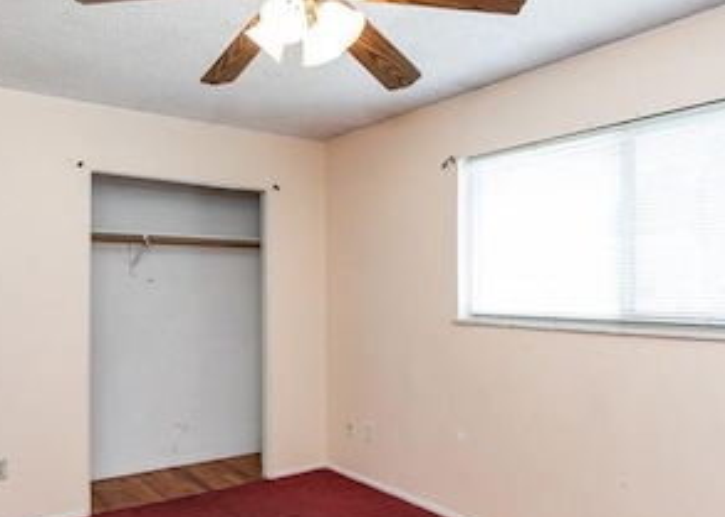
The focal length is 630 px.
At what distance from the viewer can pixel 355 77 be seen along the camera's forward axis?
3384 mm

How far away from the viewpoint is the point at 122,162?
3778 millimetres

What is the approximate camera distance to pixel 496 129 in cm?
358

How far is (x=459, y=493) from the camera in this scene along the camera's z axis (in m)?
3.55

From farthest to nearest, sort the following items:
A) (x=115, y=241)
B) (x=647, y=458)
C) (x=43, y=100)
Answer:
(x=115, y=241)
(x=43, y=100)
(x=647, y=458)

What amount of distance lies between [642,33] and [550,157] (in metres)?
0.65

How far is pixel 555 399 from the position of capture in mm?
3141

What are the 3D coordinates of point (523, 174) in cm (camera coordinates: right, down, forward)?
(82, -41, 352)

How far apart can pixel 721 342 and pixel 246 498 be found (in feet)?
9.04

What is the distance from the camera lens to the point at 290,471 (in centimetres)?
437

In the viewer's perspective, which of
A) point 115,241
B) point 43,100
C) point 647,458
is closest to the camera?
point 647,458

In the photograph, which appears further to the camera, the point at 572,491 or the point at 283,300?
the point at 283,300

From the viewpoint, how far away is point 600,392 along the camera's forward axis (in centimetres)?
297

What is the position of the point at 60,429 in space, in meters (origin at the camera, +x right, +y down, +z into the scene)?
(-1.76, 1.00, 3.38)

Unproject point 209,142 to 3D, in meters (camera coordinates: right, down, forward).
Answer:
(-1.03, -0.73, 4.17)

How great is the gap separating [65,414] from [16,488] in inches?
18.9

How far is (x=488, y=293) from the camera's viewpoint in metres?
3.63

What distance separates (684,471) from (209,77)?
246 cm

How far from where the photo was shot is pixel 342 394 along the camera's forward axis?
447cm

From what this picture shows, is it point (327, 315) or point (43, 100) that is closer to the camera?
point (43, 100)

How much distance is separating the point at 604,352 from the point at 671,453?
0.51 meters

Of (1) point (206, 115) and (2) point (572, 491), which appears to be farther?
(1) point (206, 115)

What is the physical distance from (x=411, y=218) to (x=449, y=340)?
2.67ft
